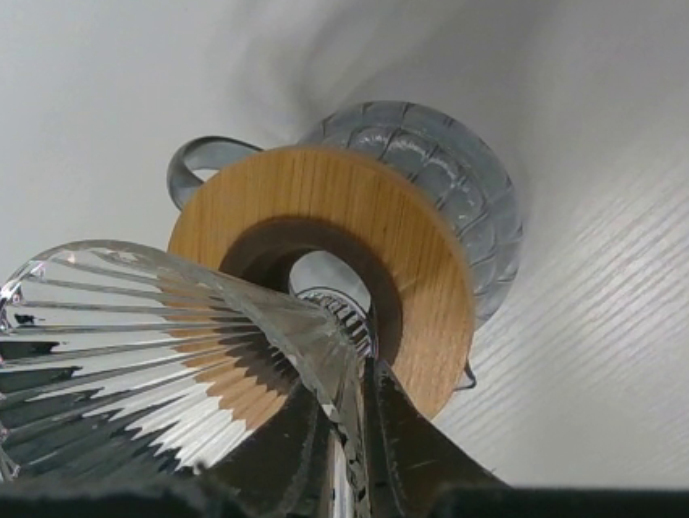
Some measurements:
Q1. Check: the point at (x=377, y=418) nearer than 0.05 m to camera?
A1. no

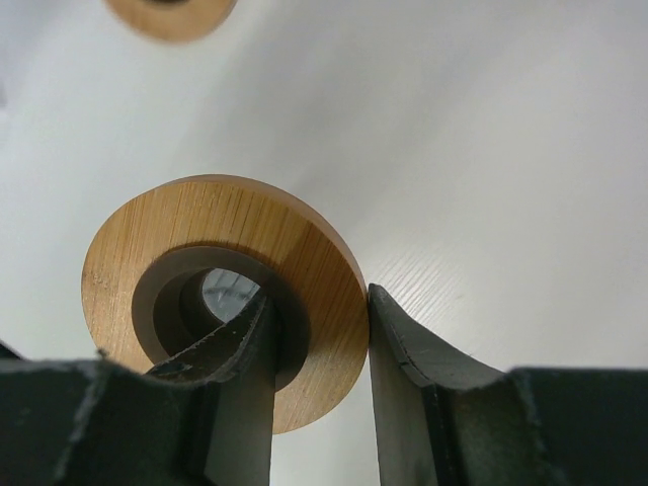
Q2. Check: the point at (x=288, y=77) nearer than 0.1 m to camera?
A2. no

